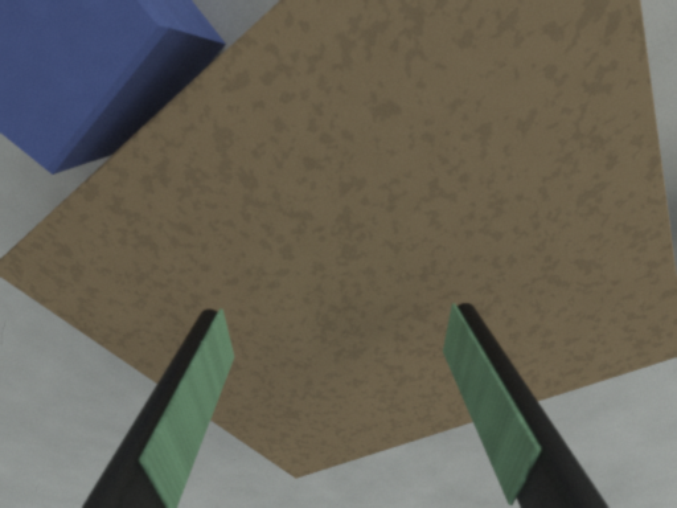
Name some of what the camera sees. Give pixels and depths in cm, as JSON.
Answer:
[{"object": "block", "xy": [94, 72], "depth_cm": 7.4}, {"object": "box", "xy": [381, 217], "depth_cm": 9.9}]

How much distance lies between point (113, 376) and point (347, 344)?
0.170 metres

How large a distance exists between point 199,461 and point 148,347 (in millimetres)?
178

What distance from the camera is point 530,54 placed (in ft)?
0.249

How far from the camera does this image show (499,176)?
92 mm

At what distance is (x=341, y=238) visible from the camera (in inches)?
4.06

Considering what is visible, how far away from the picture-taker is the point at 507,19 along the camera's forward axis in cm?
7.2

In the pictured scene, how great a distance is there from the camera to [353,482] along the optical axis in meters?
0.262

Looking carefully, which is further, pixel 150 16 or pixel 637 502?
pixel 637 502

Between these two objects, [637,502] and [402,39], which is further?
[637,502]

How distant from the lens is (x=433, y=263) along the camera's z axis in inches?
4.24

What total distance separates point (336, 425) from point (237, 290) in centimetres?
9.6

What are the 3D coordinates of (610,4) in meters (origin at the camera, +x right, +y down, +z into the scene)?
(0.064, -0.059, 0.071)

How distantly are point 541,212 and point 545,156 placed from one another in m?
0.018

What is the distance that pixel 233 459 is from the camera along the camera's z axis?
0.247 meters

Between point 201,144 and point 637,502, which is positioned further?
point 637,502

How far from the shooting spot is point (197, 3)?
3.90 inches

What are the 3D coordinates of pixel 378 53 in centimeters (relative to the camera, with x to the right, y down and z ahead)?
(1.0, -5.1, 7.6)
